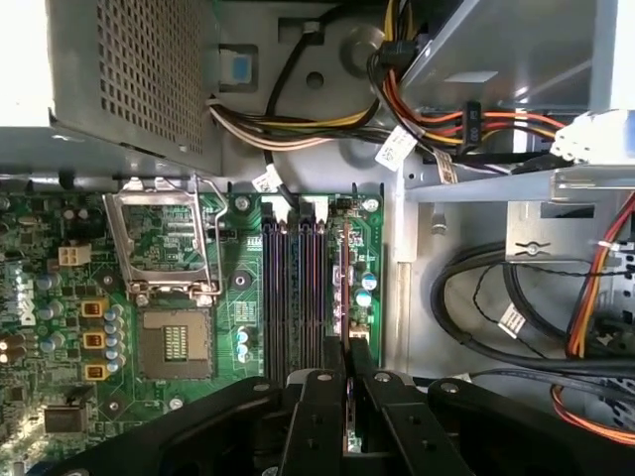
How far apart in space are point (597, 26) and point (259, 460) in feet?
0.42

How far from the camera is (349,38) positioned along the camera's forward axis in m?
0.22

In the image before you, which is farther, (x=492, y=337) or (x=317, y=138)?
(x=492, y=337)

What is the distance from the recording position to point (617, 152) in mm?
78

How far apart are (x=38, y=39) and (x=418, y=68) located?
0.415 feet

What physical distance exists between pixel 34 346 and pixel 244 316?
0.402 feet

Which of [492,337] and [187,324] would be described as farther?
[492,337]

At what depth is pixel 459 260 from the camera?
0.771ft

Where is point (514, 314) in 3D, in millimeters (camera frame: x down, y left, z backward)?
(45, -121, -241)

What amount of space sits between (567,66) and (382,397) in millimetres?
141

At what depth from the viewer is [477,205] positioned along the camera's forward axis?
23.6 cm

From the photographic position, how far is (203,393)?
229 mm

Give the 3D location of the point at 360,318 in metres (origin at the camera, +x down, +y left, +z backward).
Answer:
(0.043, -0.024, -0.222)

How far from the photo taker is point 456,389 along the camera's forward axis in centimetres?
10.9

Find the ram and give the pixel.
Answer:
(344, 288)

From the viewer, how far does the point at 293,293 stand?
0.719 ft

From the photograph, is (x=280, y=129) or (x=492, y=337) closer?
(x=280, y=129)

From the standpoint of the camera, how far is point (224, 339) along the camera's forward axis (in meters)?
0.23
